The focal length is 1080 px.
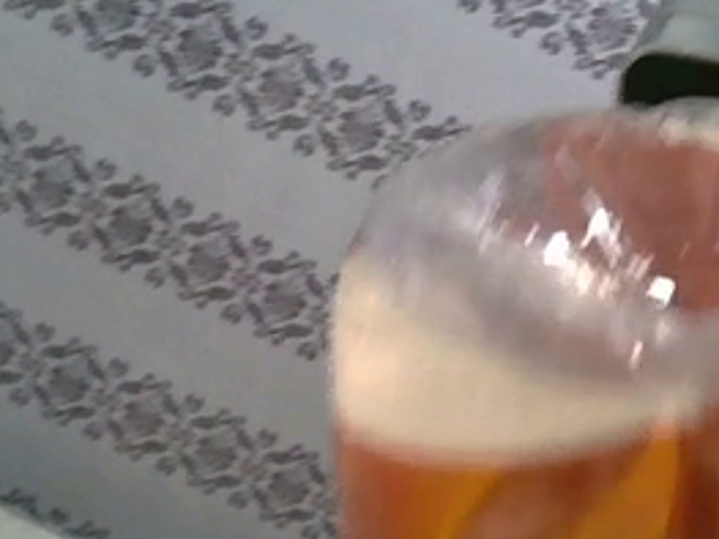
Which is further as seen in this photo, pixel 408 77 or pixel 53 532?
pixel 53 532

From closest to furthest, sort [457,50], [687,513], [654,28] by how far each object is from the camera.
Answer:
[687,513]
[654,28]
[457,50]

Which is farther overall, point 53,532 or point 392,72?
point 53,532

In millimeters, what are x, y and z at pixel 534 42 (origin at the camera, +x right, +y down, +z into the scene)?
(115, -148, 708)

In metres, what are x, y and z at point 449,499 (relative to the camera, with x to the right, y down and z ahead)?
(0.006, 0.014, 0.065)

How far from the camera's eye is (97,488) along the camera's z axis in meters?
0.840

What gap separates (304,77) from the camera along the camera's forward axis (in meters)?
0.741

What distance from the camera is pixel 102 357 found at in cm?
81.5

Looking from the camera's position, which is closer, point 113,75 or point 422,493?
point 422,493

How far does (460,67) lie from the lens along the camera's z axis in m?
0.720

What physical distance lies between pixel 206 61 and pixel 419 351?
0.706 m

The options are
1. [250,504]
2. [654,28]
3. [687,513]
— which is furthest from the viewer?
[250,504]

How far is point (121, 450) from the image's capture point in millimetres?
830

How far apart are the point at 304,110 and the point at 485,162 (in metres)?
0.672

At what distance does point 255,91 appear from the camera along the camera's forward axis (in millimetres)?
749

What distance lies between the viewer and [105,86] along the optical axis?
76.7 centimetres

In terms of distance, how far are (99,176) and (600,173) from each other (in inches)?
28.64

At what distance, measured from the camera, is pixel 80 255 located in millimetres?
799

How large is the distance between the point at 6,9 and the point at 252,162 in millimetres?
189

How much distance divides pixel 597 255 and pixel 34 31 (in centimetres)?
74.6

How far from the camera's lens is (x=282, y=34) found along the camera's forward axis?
0.736 metres

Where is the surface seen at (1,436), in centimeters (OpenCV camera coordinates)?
(-26.7, 12.7, 84.3)
